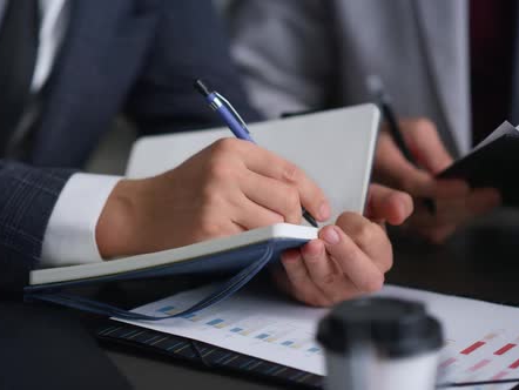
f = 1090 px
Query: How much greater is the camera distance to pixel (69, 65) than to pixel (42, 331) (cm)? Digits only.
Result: 27.3
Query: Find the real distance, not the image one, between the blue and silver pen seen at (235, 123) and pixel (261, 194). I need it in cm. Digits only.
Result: 5.5
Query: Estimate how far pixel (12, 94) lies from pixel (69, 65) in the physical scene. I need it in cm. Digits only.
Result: 5.3
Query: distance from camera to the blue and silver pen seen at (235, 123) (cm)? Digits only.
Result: 67.1
